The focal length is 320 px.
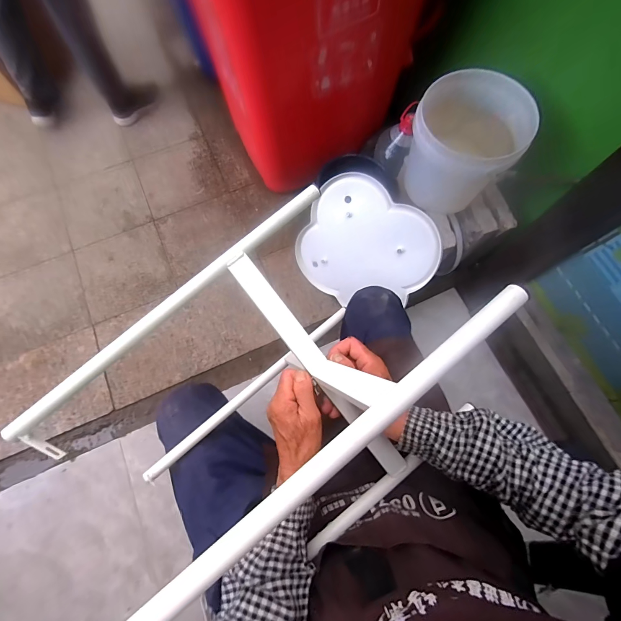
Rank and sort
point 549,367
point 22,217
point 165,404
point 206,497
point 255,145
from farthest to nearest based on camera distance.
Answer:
point 22,217 > point 255,145 > point 549,367 > point 165,404 > point 206,497

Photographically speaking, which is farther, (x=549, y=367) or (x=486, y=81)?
(x=549, y=367)

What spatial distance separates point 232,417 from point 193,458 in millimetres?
120

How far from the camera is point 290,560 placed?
1.169ft

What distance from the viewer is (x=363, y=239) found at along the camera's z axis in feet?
3.02

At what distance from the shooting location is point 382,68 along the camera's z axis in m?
0.80

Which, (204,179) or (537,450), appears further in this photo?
(204,179)

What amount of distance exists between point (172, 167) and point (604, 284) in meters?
1.36

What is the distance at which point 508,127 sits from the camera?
0.70m

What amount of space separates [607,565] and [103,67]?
69.76 inches

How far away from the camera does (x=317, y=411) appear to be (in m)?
0.41

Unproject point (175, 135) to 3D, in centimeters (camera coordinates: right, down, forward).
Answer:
(-52.3, -67.9, 124.2)

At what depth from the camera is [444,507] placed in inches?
16.57

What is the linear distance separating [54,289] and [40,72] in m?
0.76

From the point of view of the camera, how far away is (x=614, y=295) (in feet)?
2.27

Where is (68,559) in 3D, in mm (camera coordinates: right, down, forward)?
(-674, 693, 891)

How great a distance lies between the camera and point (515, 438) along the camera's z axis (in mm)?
394

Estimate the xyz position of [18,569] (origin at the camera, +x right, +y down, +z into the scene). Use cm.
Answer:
(-79.8, 70.8, 87.4)

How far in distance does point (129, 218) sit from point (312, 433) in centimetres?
112.6

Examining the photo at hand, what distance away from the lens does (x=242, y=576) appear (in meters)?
0.34

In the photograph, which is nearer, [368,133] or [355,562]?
[355,562]

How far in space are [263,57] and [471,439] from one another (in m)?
0.83

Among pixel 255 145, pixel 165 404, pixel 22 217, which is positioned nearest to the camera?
pixel 165 404
